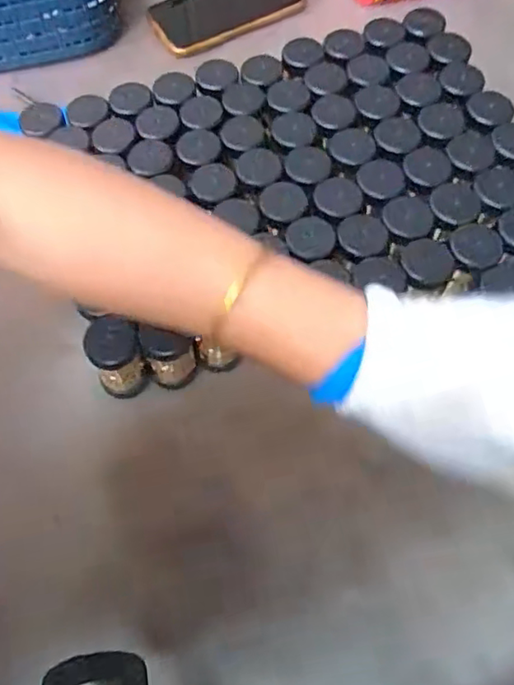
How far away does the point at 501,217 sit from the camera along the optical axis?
1.342 ft

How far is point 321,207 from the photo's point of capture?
40.6cm

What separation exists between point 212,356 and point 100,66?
1.139 feet

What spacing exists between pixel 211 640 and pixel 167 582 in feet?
0.143

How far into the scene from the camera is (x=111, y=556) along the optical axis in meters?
0.385

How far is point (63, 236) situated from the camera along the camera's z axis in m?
0.267

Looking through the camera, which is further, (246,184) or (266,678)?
(246,184)

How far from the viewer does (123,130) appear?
1.426 ft

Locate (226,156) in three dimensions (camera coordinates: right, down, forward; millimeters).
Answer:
(-25, -140, 421)

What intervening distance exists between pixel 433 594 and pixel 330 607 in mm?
64

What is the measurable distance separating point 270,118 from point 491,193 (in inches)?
6.61

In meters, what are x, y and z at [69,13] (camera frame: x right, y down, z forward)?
(-0.174, -0.303, 0.502)

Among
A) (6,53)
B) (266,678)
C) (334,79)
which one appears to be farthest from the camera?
(6,53)

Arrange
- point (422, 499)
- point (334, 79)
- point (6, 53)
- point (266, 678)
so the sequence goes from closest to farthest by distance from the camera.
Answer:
point (266, 678), point (422, 499), point (334, 79), point (6, 53)

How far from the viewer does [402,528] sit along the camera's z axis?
15.49 inches

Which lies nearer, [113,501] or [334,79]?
[113,501]

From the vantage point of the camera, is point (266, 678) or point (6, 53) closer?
point (266, 678)

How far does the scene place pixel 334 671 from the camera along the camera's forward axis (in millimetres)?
361

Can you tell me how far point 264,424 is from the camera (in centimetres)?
40.5

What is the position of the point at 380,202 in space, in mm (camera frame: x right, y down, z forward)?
(83, -100, 410)

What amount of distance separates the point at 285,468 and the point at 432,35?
35.9 cm

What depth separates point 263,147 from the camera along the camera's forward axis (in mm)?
424

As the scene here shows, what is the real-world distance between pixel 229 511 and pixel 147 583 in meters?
0.069
